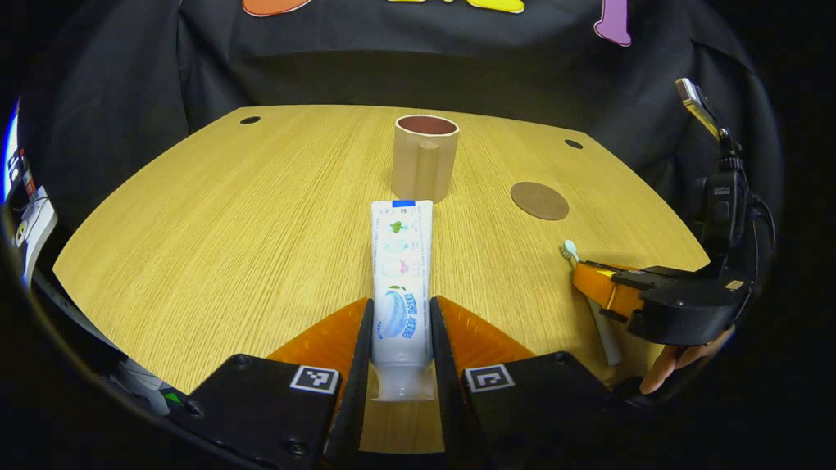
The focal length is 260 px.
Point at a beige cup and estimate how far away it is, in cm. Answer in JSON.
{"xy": [424, 156], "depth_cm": 26.4}
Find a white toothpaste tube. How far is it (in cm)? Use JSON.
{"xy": [401, 256], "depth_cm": 14.4}
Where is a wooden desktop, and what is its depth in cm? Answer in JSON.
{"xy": [233, 224], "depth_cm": 26.1}
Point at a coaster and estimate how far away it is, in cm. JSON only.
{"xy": [539, 200], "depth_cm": 34.3}
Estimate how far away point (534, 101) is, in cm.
60.3
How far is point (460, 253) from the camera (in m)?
0.257
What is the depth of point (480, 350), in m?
0.090
